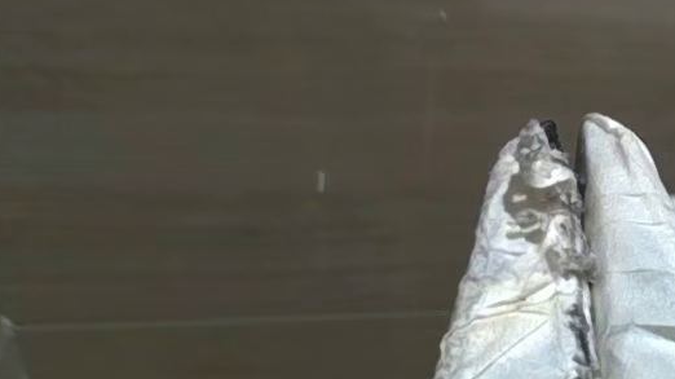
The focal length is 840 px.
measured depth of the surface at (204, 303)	21.2 in
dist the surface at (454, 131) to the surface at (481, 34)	2.3 in
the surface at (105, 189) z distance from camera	19.1 in
